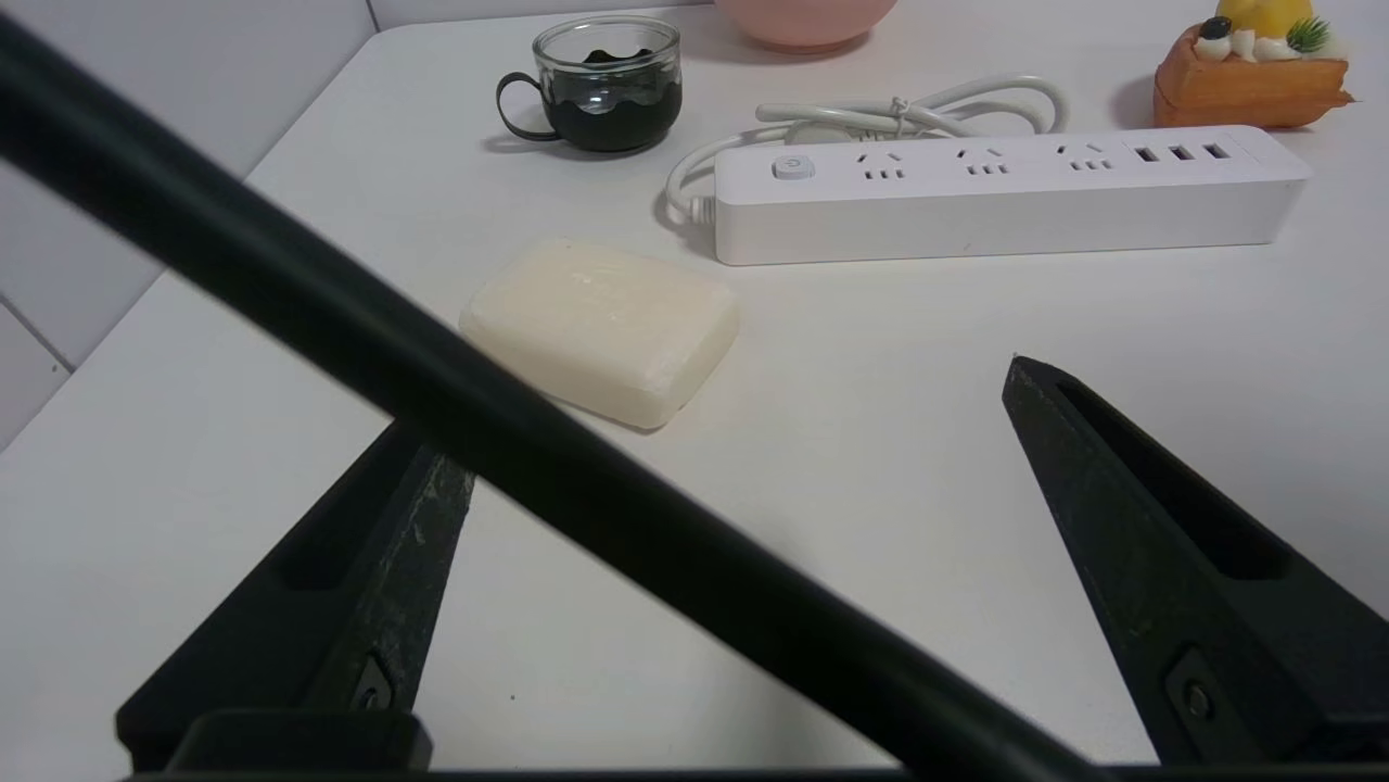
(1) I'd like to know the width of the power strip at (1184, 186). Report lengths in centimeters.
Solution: 5.0
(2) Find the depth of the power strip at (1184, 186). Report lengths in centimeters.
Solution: 27.2
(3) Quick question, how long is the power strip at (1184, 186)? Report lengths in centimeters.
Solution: 23.0
